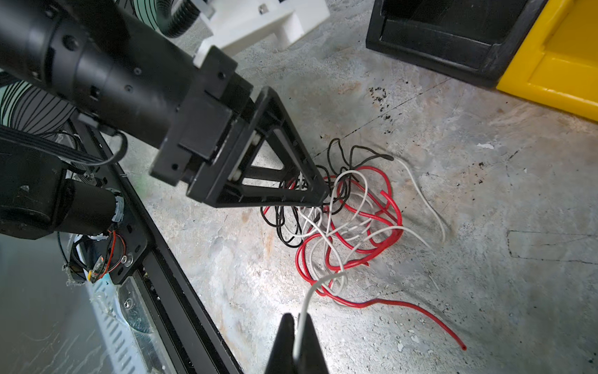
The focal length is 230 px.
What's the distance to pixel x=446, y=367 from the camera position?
16.9cm.
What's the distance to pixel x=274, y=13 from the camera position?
14.0cm.
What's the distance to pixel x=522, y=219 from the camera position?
17.9cm.
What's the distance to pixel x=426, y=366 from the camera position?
17.3cm.
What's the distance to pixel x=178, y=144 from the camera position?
11.2cm.
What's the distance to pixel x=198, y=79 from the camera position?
10.9cm.
